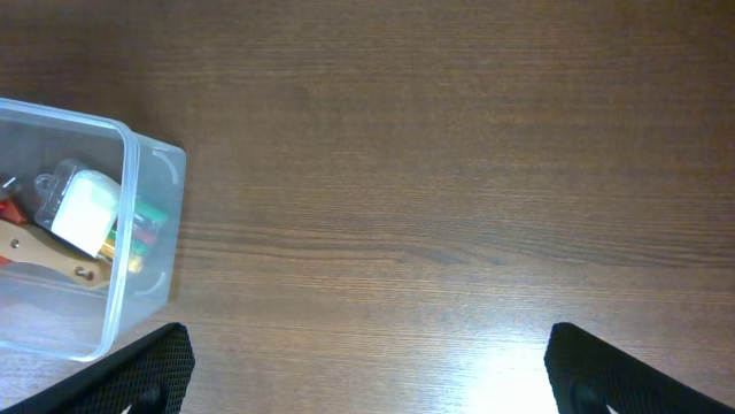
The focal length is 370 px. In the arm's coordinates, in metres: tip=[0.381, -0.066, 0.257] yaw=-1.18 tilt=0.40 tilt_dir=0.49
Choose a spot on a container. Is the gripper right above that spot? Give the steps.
Container: at (64, 317)
Going straight down, the gripper lands at: (376, 234)
Error right in the picture ≈ -0.326 m
Error up in the picture ≈ -0.094 m
Picture right, in the arm's axes = (cos(yaw), sin(yaw)) = (cos(-1.18), sin(-1.18)) = (0.381, -0.925)
Picture up, in the arm's axes = (-sin(yaw), cos(yaw)) = (0.925, 0.381)
Move = error right × picture right + error up × picture up = -0.326 × (0.381, -0.925) + (-0.094) × (0.925, 0.381) = (-0.211, 0.266) m
Goal = tip + move = (0.381, -0.066) + (-0.211, 0.266) = (0.170, 0.200) m
Distance to move = √((-0.211)² + 0.266²) = 0.340 m
Lined up (within 0.02 m)? 0.340 ≥ 0.02, so no
